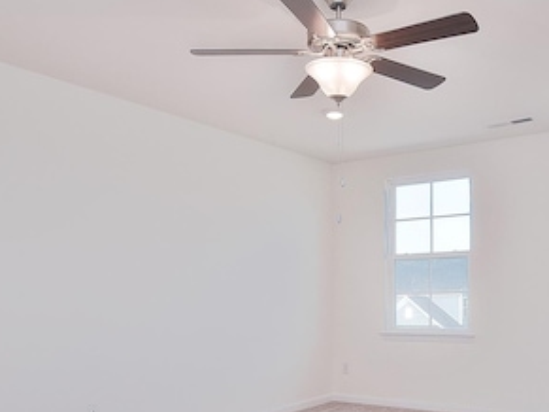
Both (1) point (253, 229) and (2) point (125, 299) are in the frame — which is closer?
(2) point (125, 299)

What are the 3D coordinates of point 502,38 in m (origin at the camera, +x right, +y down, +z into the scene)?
(1.25, -0.91, 3.22)

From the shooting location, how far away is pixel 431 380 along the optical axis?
5463 mm

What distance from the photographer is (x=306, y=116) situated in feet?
15.7

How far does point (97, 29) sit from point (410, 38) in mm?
1769

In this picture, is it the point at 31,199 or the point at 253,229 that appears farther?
the point at 253,229

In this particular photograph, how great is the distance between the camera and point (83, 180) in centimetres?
435

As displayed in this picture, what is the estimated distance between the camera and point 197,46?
358 centimetres

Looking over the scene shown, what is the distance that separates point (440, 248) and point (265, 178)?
181cm

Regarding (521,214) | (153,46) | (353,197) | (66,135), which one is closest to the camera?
(153,46)

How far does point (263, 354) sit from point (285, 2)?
12.2ft

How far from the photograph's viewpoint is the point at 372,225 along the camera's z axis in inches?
240

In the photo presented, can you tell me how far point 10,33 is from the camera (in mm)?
3581

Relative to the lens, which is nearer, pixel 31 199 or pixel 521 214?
pixel 31 199

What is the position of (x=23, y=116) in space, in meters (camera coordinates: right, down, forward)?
(-1.52, -0.53, 4.10)

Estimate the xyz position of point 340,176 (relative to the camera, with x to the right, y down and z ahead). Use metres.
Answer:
(0.73, -0.30, 6.41)

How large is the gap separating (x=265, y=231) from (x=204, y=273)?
81 cm

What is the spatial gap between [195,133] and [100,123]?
836 mm

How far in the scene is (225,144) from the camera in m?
5.35

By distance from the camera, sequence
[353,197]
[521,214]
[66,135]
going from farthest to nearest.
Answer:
[353,197]
[521,214]
[66,135]

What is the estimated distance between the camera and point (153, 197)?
474 cm

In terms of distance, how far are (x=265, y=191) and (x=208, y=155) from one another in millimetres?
711

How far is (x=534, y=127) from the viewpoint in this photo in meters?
4.90
